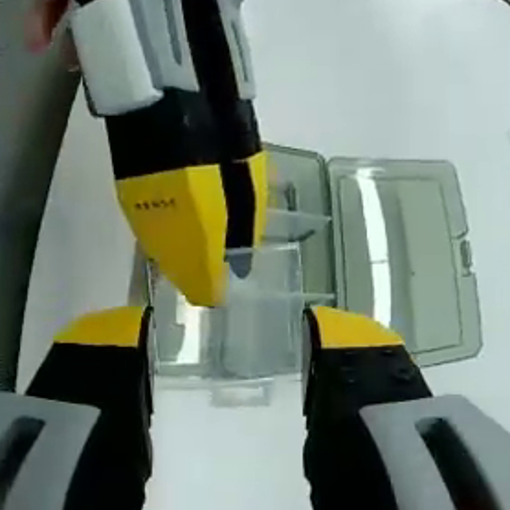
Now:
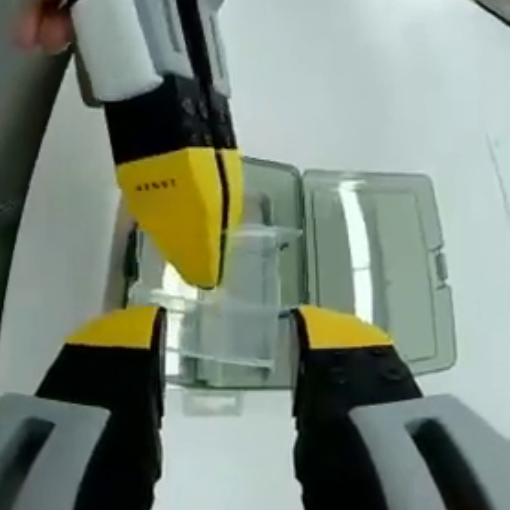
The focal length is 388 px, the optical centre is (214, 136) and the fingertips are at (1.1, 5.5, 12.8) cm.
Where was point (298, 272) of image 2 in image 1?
[326, 259]
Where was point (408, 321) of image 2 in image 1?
[432, 310]
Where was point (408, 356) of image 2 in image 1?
[432, 346]
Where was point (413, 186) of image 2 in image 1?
[437, 172]
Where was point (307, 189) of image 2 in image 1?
[332, 177]
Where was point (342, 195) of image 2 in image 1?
[360, 184]
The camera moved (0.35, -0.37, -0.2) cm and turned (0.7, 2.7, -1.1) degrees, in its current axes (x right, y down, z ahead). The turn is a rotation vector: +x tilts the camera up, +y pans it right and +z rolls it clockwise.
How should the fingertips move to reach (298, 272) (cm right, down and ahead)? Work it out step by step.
In image 1: (326, 259)
Lens distortion: too large to triangulate
Depth by eye ≈ 25.1 cm
Right of the camera ≈ 5.7 cm
Down from the camera ≈ 9.3 cm
Offset = (right, down, depth) − fingertips = (5.7, 9.3, 25.1) − (1.1, 5.5, 12.8) = (4.6, 3.8, 12.3) cm
Would closing now pinch that exact spot? no
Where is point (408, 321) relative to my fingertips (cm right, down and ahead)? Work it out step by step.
In image 1: (432, 310)
Lens distortion: too large to triangulate
Depth by eye ≈ 23.7 cm
Right of the camera ≈ 14.3 cm
Down from the camera ≈ 13.7 cm
Offset = (right, down, depth) − fingertips = (14.3, 13.7, 23.7) − (1.1, 5.5, 12.8) = (13.2, 8.2, 10.9) cm
Would closing now pinch that exact spot? no
